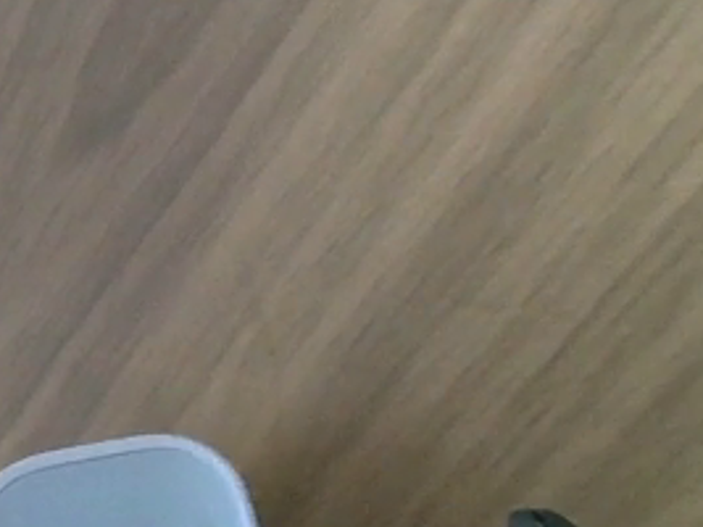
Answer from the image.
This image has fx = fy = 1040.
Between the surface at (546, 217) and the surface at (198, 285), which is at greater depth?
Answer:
The surface at (198, 285).
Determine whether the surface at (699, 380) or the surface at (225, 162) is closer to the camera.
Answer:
The surface at (699, 380).
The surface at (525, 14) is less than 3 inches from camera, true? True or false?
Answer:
false
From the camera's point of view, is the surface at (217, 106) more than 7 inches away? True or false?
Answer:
false
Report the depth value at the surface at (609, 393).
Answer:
About 4.3 inches.
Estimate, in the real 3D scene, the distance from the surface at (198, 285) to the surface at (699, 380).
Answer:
~2.3 inches
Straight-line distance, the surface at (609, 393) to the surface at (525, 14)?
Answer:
It comes to 1.5 inches.
